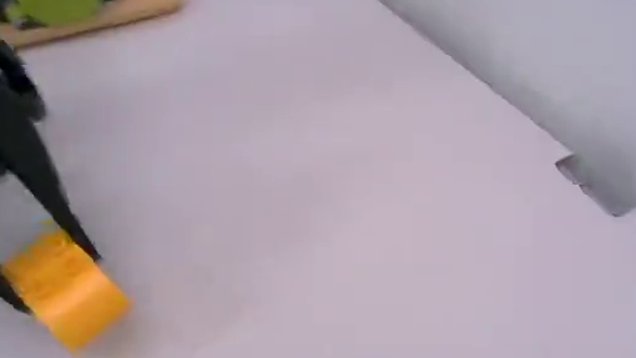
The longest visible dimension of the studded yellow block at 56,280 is 5.4 centimeters.
